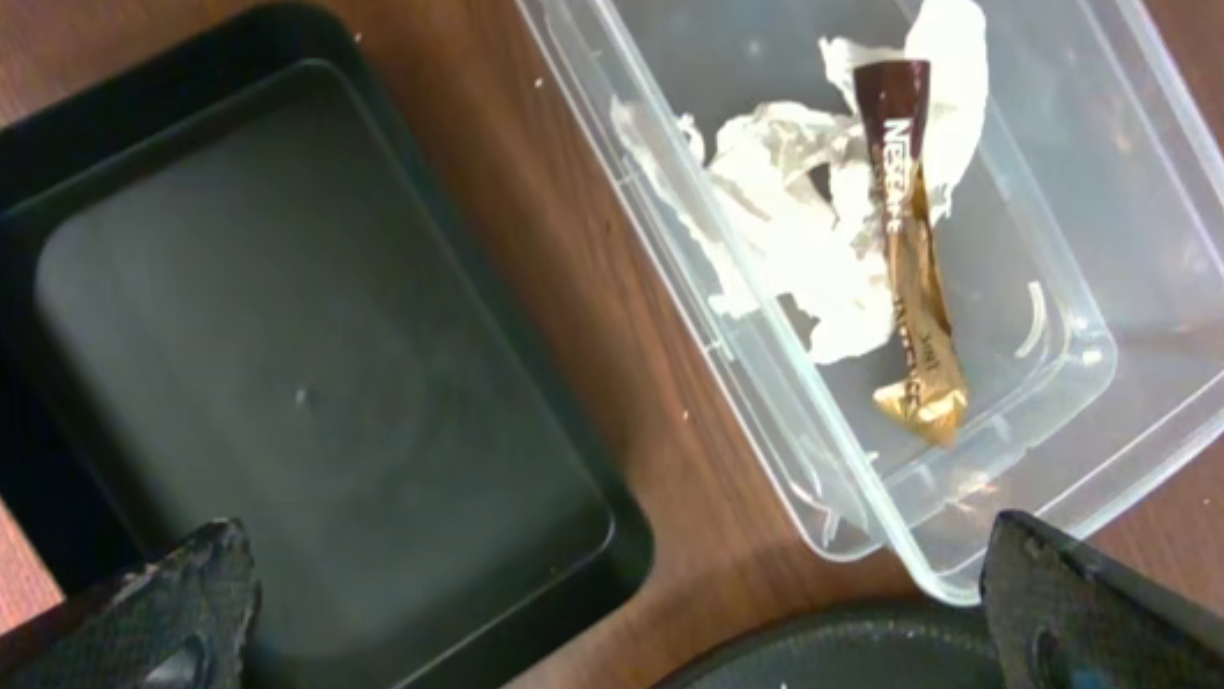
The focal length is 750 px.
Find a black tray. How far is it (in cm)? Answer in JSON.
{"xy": [211, 331], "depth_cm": 30.9}
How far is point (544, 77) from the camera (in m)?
0.342
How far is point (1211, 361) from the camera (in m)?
0.300
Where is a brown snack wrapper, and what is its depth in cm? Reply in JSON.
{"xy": [926, 401], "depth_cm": 33.8}
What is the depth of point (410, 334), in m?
0.323
